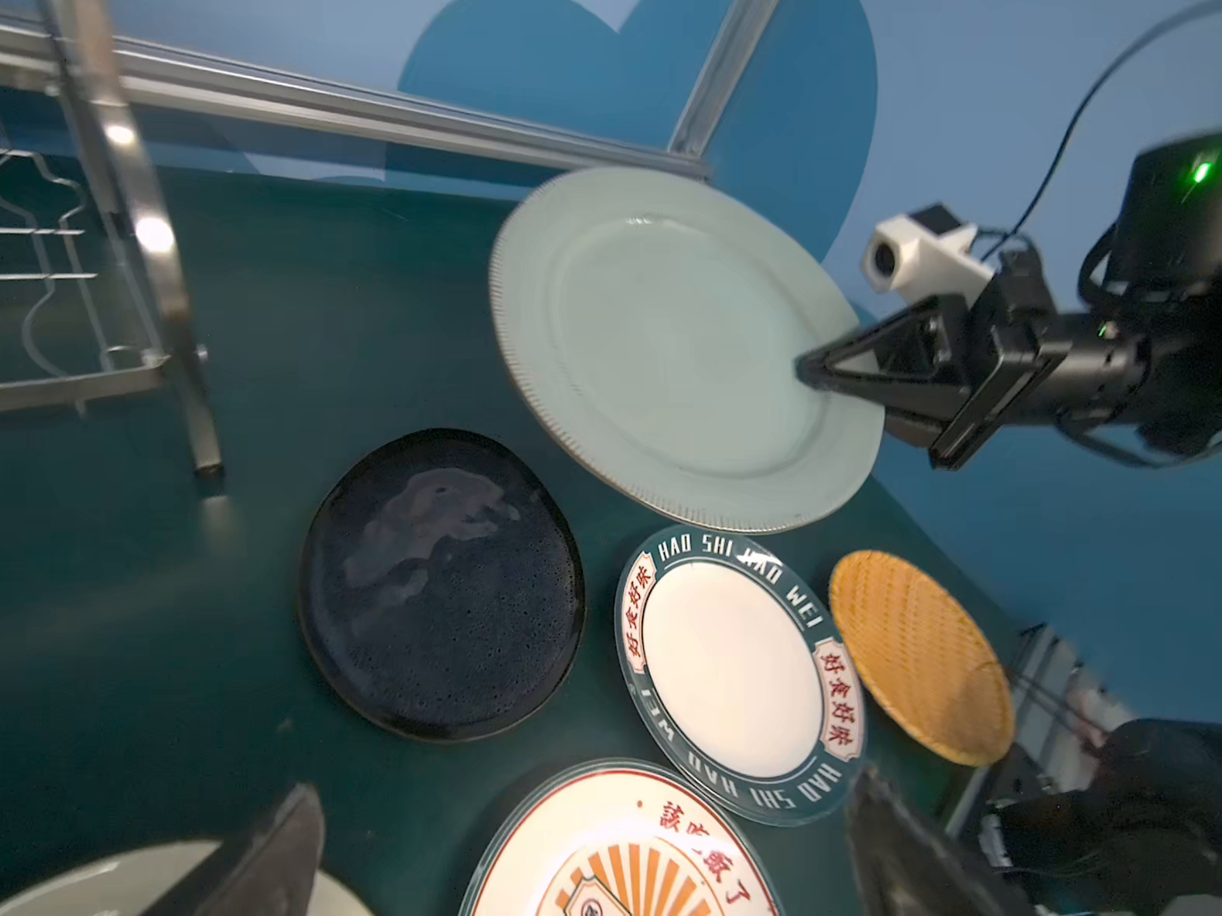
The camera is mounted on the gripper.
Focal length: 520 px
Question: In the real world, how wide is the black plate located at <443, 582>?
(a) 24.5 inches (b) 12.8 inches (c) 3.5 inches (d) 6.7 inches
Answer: (d)

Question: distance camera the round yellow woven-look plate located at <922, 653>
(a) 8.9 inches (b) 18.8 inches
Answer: (b)

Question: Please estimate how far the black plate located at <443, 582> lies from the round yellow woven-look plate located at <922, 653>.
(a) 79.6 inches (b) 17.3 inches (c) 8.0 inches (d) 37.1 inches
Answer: (b)

